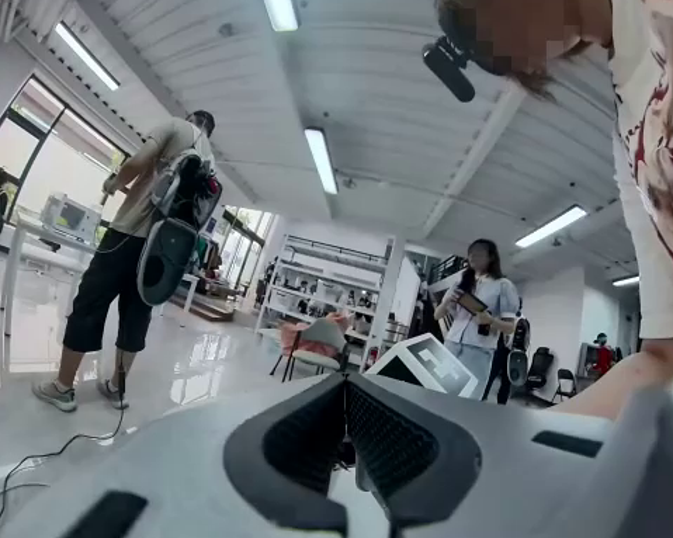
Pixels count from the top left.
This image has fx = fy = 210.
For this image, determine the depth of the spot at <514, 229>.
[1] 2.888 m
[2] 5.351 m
1
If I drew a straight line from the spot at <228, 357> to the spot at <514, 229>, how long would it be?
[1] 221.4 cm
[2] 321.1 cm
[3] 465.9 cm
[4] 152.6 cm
3
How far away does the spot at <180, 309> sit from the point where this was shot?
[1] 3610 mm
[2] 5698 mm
1
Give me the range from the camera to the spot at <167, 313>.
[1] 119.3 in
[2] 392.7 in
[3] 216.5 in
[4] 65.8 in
1
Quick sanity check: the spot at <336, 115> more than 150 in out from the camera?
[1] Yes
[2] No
2
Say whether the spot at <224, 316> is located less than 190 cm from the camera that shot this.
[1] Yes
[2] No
2
